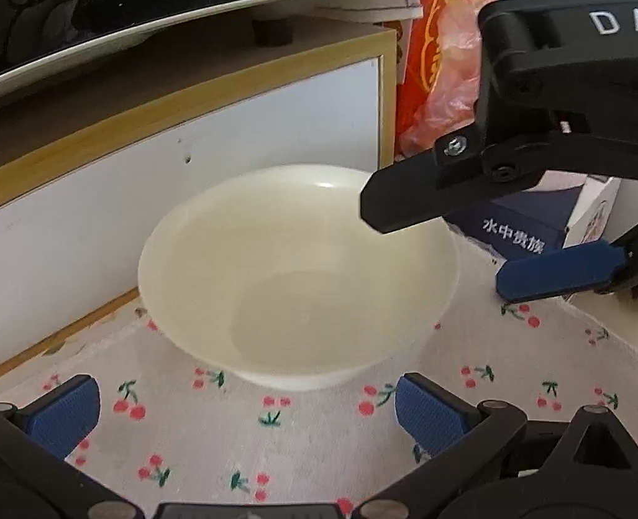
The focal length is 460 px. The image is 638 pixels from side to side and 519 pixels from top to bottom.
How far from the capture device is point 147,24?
14.8cm

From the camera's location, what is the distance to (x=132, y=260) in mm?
230

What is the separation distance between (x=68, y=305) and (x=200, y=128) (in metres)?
0.116

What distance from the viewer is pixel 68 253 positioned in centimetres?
20.2

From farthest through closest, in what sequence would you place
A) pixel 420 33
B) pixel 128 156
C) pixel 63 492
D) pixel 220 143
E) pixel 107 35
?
1. pixel 420 33
2. pixel 220 143
3. pixel 128 156
4. pixel 107 35
5. pixel 63 492

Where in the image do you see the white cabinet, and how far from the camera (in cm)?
(65, 221), 19.7 cm

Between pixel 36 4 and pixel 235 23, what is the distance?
0.638 feet

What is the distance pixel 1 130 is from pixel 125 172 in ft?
0.229

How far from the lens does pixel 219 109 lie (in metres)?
0.236

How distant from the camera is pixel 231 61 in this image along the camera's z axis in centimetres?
24.2

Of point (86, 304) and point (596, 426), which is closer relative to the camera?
point (596, 426)

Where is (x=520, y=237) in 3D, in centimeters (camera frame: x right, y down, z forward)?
(20.6, -2.2, 43.8)

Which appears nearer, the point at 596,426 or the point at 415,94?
the point at 596,426

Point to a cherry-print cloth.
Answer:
[562, 395]

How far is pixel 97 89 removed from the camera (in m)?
0.213

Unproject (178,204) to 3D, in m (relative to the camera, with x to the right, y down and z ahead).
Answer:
(-0.075, -0.030, 0.239)

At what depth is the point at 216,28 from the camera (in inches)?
11.05

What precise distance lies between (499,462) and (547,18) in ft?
0.306

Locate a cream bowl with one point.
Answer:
(298, 277)

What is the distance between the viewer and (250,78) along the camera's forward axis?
240mm
